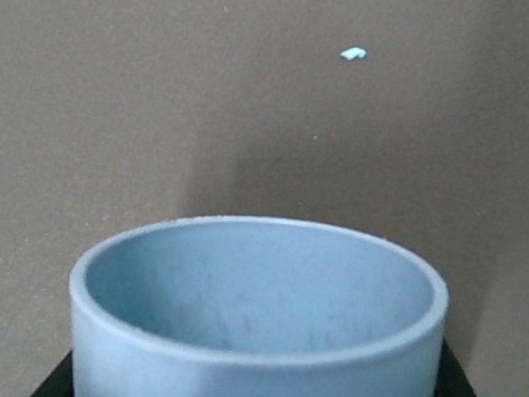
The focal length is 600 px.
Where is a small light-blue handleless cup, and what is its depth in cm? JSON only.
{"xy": [274, 386], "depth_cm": 9.4}
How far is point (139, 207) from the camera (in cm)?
19.1
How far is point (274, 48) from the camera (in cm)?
18.7
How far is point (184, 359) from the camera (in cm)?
9.4
